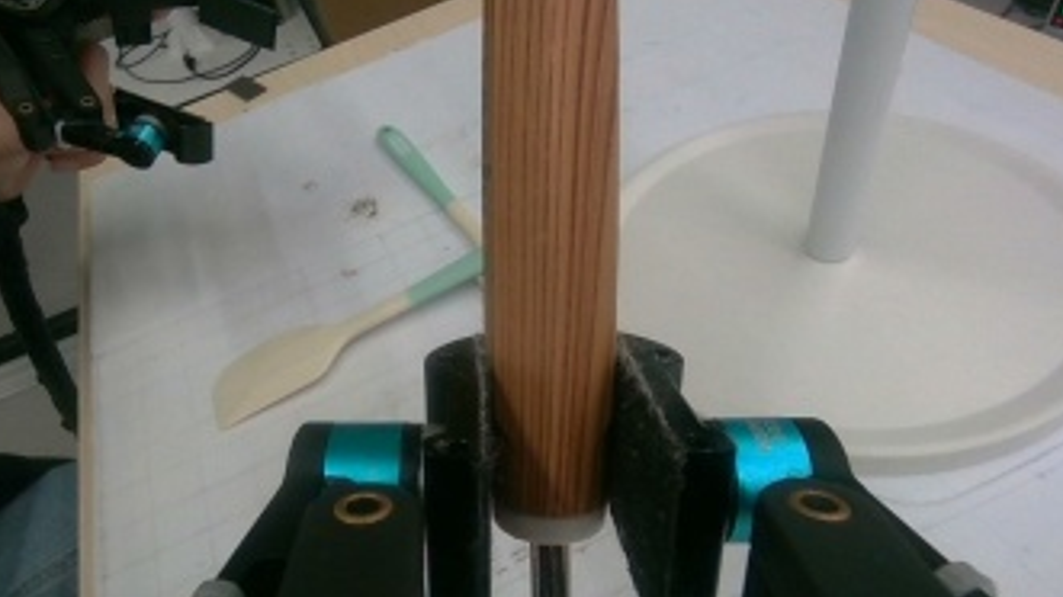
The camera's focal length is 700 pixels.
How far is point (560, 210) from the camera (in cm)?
8.8
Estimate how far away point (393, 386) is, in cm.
31.5
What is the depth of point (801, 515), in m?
0.067
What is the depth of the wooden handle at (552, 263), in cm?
9.0
